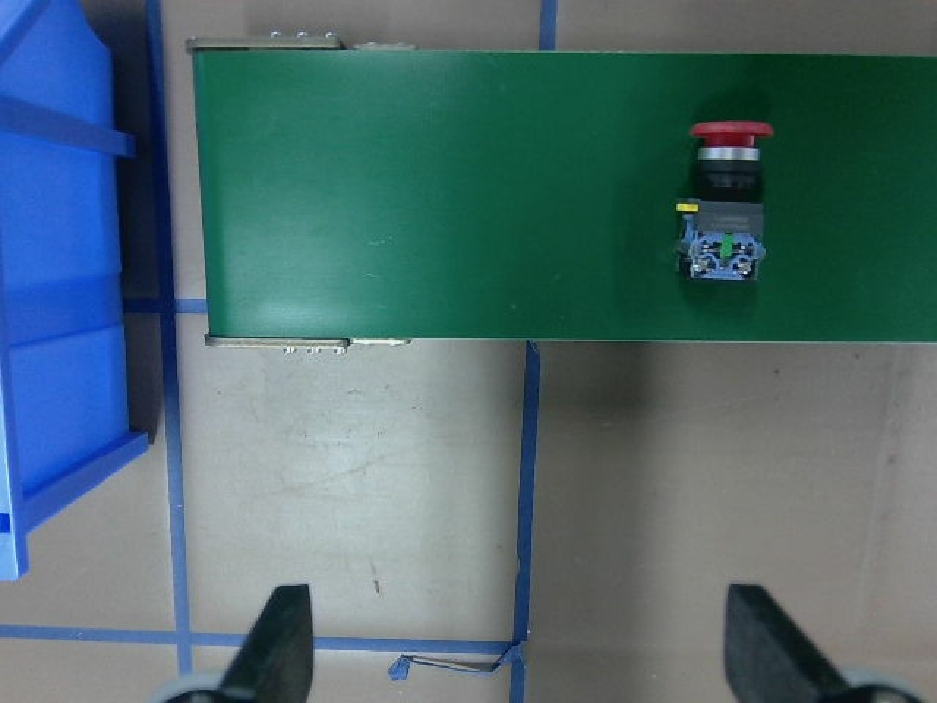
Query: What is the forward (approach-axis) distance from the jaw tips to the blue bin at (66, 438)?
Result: 21.7 cm
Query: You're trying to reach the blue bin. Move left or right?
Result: left
